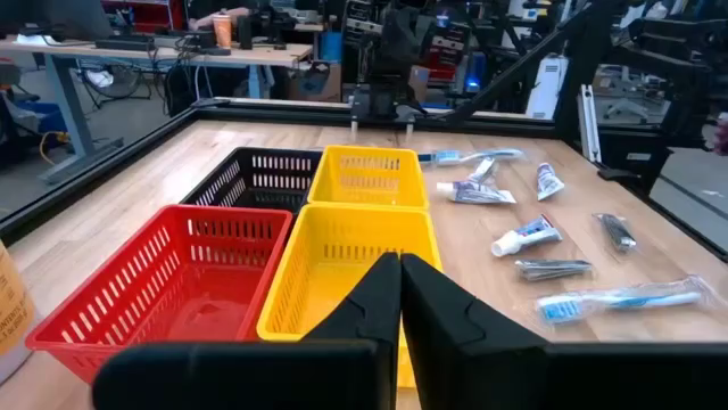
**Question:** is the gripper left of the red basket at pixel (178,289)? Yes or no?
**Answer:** No

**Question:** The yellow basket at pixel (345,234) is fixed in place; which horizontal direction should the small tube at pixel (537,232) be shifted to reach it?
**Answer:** Left

